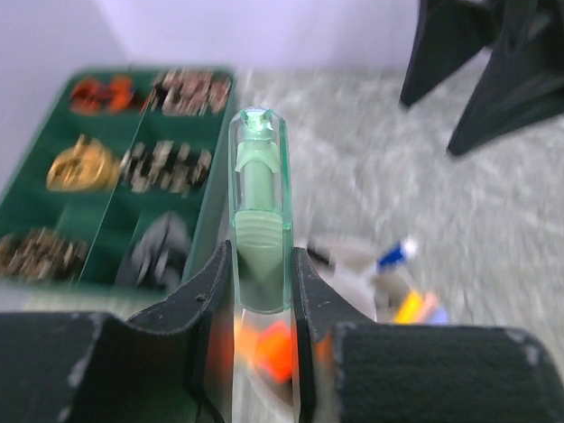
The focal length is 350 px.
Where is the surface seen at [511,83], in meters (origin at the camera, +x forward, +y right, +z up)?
(0.213, 0.140, 0.078)

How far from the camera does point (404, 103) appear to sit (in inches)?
12.48

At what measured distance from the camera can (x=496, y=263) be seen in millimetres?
387

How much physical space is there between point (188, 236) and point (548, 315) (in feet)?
1.23

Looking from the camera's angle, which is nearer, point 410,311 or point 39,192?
point 410,311

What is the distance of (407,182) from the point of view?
0.45 meters

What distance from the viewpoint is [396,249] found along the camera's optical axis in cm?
28.3

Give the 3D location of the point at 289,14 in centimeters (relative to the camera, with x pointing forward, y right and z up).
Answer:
(51.2, 1.1, 28.7)

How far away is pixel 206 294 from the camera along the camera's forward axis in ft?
0.30

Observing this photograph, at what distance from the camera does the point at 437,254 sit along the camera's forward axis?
398mm

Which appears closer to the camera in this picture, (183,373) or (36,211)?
(183,373)

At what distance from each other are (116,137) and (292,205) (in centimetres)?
25.9

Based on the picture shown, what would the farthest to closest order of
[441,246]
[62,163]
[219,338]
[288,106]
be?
[288,106] → [62,163] → [441,246] → [219,338]

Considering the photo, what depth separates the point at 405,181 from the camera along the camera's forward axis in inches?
17.63

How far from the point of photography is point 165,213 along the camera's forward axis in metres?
0.43

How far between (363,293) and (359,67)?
16.14 inches

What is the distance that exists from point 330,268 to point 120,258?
245 millimetres

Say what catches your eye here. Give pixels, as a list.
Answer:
- clear green cap [259,219]
